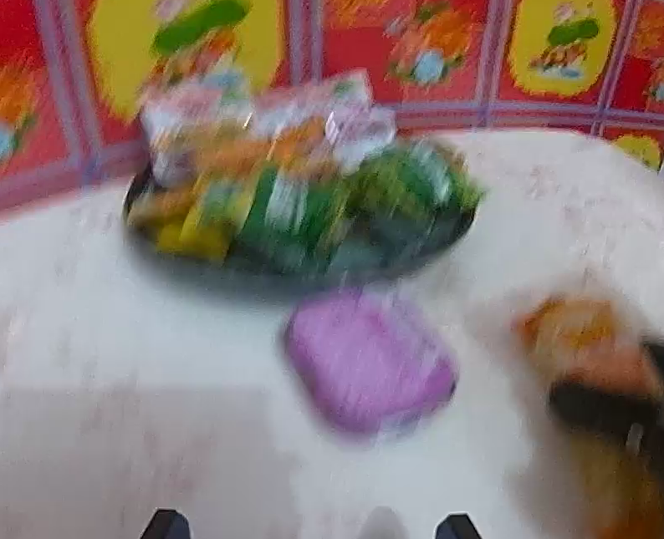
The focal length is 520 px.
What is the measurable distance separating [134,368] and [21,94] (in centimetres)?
20.0

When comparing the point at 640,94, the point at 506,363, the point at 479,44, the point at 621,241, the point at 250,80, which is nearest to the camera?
the point at 506,363

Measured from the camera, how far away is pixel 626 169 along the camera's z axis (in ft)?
1.096

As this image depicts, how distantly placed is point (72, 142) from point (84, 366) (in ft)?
0.579

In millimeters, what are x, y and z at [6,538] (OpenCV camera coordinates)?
(-105, 80, 121)

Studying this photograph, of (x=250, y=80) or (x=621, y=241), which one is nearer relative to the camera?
(x=621, y=241)

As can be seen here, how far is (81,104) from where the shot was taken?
0.278 meters

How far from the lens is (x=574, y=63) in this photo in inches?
15.27

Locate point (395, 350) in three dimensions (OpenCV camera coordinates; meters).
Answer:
(0.021, 0.027, 0.168)

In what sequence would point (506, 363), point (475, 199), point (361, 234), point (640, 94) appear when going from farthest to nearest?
point (640, 94) > point (475, 199) > point (361, 234) > point (506, 363)

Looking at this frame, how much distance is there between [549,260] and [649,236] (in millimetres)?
87

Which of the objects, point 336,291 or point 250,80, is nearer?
point 336,291

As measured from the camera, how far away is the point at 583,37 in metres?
0.371

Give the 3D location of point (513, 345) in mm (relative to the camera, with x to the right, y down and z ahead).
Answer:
(73, 28, 196)

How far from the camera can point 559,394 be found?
15.4 centimetres

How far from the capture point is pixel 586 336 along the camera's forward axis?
0.168 meters

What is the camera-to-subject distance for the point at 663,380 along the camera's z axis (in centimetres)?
16.6

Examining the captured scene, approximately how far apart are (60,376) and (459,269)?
178mm

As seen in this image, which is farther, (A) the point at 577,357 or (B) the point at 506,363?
(B) the point at 506,363

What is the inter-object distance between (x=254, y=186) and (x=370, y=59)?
184 millimetres

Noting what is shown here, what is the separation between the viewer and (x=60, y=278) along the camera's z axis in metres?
0.224

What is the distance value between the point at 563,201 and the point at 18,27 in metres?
0.334

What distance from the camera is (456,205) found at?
0.226 meters
